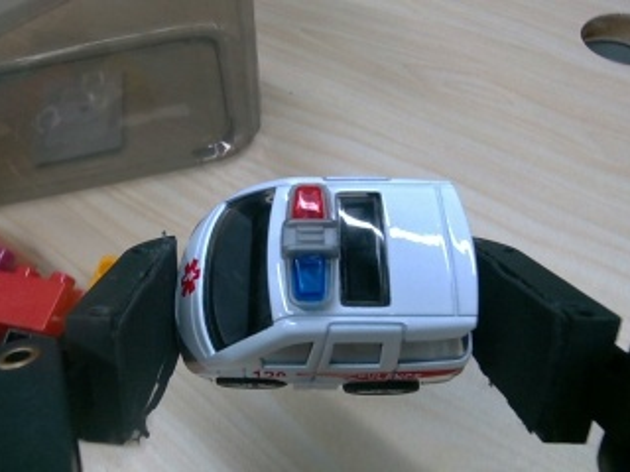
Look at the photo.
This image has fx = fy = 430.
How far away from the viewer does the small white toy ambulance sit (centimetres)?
7.6
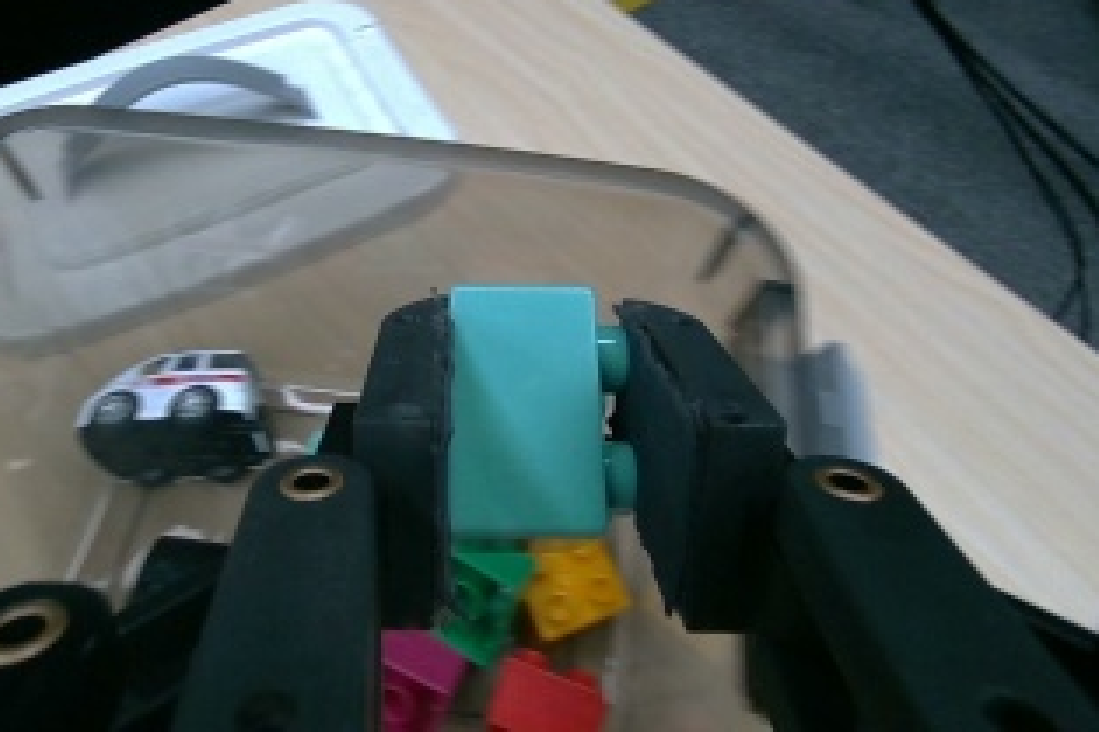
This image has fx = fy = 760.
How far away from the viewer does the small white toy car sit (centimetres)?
26.1
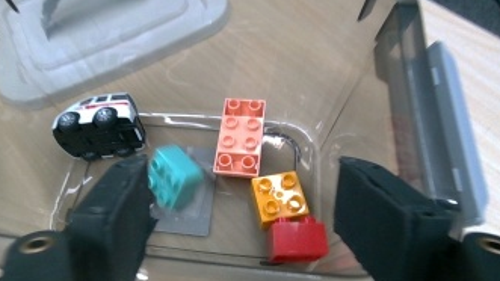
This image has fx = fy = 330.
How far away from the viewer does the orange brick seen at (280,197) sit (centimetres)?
21.8
